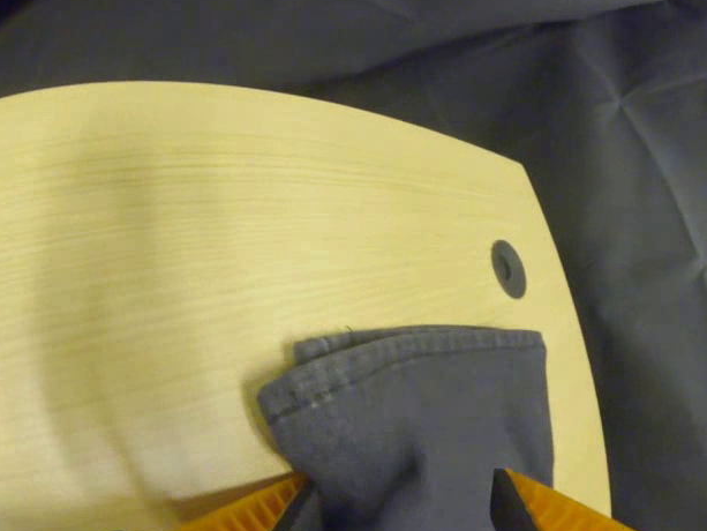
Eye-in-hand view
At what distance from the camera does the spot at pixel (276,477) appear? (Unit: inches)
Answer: The depth is 4.6 inches.
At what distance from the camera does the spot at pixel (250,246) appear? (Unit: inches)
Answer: The depth is 6.1 inches.
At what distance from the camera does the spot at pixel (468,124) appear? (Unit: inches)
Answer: The depth is 29.9 inches.
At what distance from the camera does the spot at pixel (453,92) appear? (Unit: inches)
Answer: The depth is 31.1 inches.
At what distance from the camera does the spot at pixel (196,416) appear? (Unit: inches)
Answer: The depth is 4.4 inches.
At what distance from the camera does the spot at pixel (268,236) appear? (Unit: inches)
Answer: The depth is 6.4 inches.
